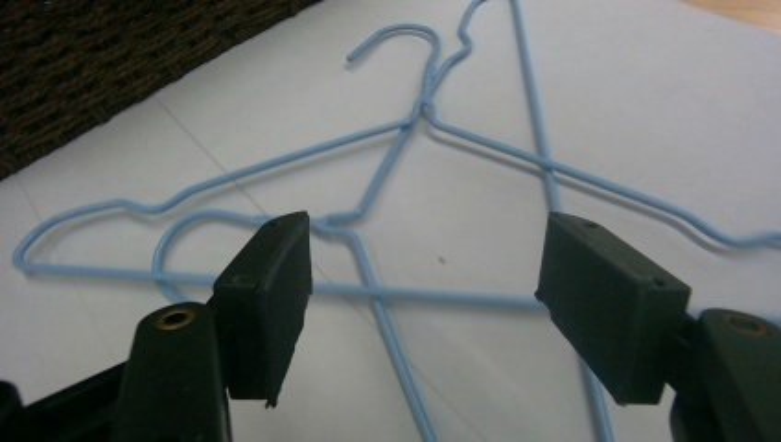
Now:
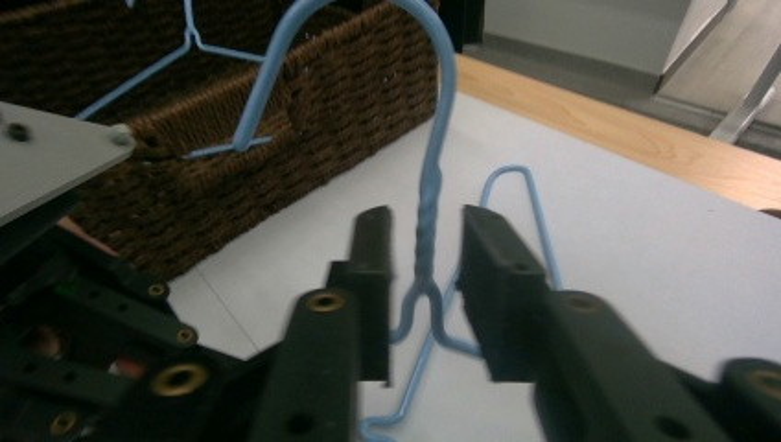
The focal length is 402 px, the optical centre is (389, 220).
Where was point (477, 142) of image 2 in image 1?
out of view
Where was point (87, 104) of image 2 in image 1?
out of view
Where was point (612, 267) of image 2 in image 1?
[593, 86]
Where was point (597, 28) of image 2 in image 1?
out of view
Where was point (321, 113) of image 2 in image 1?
out of view
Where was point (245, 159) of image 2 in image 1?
out of view
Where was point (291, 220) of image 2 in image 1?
[256, 50]
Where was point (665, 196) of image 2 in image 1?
[662, 19]
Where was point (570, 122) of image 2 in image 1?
out of view
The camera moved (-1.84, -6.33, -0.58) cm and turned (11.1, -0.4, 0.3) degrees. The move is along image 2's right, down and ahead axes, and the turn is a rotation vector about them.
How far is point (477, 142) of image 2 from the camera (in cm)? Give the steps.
Match in image 1: out of view, so can't triangulate
Depth ≈ 35.1 cm
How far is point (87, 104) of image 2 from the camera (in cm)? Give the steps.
Match in image 1: out of view, so can't triangulate
Depth ≈ 39.9 cm
